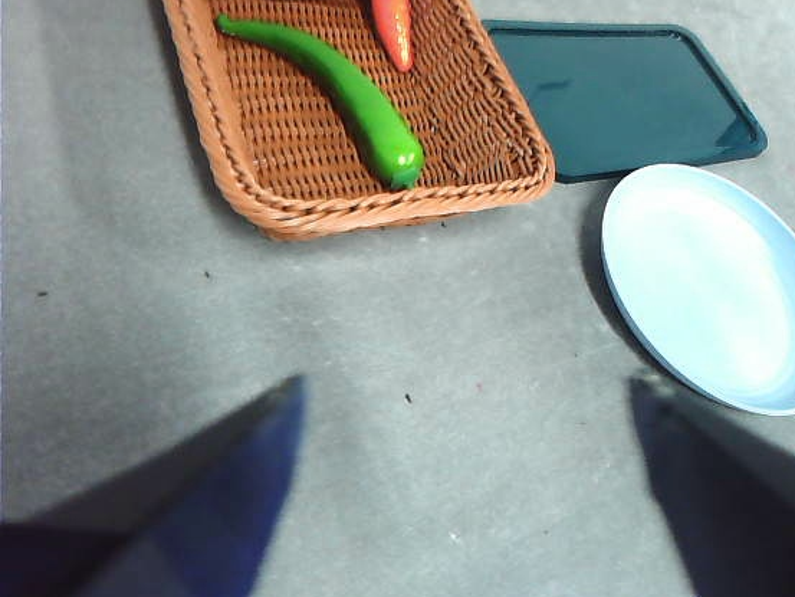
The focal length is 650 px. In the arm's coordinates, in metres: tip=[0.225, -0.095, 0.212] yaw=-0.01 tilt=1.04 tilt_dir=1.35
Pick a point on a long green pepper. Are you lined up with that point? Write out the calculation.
Long green pepper: at (337, 85)
Where the gripper would land if lowered vertically: (314, 585)
Error right in the image ≈ -0.032 m (as if seen from straight overhead; perspective puts the point's pixel right of the landing spot)
Error up in the image ≈ 0.265 m
Image right, in the arm's axes = (cos(yaw), sin(yaw)) = (cos(-0.01), sin(-0.01)) = (1.000, -0.010)
Image up, in the arm's axes = (-sin(yaw), cos(yaw)) = (0.010, 1.000)
Move = error right × image right + error up × image up = -0.032 × (1.000, -0.010) + 0.265 × (0.010, 1.000) = (-0.029, 0.265) m
New position = tip + move = (0.225, -0.095) + (-0.029, 0.265) = (0.196, 0.170) m
Distance to move = √((-0.029)² + 0.265²) = 0.267 m
Lined up (within 0.02 m)? 0.267 ≥ 0.02, so no
